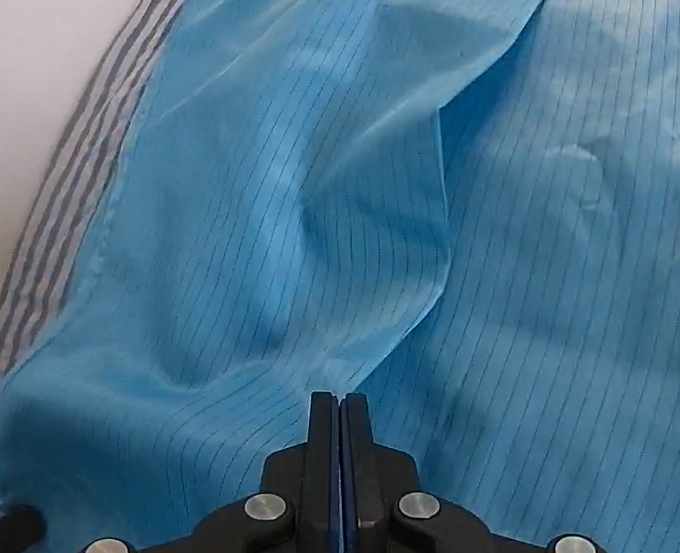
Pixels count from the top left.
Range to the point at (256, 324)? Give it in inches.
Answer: About 6.8 in.
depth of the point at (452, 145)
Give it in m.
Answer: Close to 0.176 m.
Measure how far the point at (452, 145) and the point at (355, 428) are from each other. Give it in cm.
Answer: About 11.3 cm.
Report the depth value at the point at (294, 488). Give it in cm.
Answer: Depth: 8.8 cm.
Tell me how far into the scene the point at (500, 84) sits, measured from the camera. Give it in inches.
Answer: It's 6.7 in away.
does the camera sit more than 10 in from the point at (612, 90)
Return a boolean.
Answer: false
